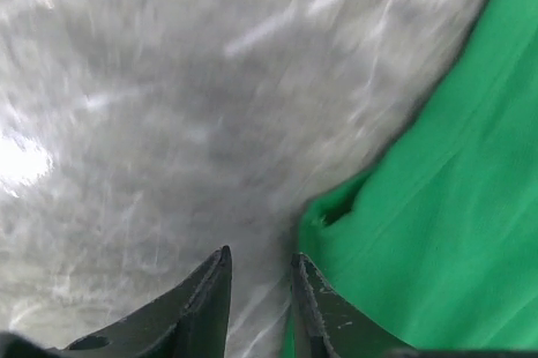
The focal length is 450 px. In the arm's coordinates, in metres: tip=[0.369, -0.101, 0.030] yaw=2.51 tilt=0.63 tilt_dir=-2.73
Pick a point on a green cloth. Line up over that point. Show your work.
Green cloth: pixel (497, 231)
Where the gripper would land: (248, 243)
Gap right in the picture ≈ 0.106 m
Gap up in the picture ≈ -0.006 m (measured in the arm's xy plane; from this camera angle, the point appears above the landing spot)
Picture right, in the arm's axes = (cos(yaw), sin(yaw)) = (cos(2.51), sin(2.51)) = (-0.807, 0.590)
Picture up, in the arm's axes = (-sin(yaw), cos(yaw)) = (-0.590, -0.807)
Move = gap right × picture right + gap up × picture up = 0.106 × (-0.807, 0.590) + (-0.006) × (-0.590, -0.807) = (-0.082, 0.067) m
Target = tip + move = (0.369, -0.101) + (-0.082, 0.067) = (0.287, -0.034) m
Length of the move = √((-0.082)² + 0.067²) = 0.106 m
Lined up before moving (within 0.02 m)? 0.106 ≥ 0.02, so no
